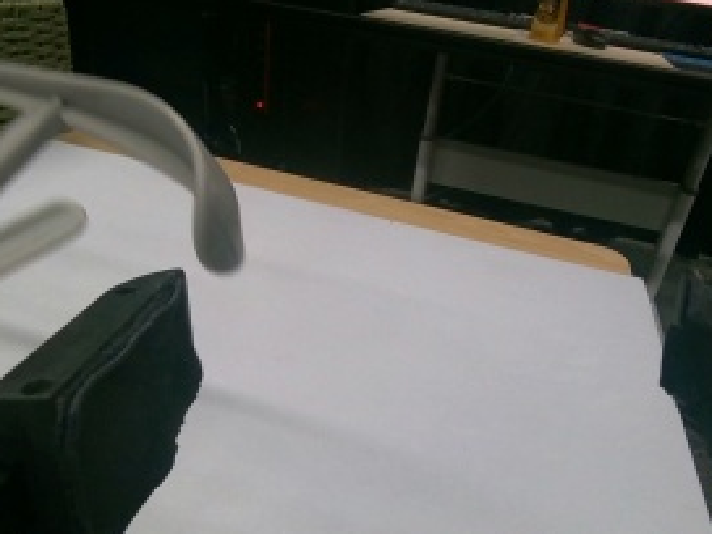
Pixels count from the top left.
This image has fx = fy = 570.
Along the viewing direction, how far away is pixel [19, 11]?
48.7 cm.
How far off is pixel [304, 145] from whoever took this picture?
196.3 cm or so.
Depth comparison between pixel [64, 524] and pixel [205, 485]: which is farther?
pixel [205, 485]
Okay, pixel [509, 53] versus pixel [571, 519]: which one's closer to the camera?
That's pixel [571, 519].
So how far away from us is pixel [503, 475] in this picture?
That's 24.7 cm.
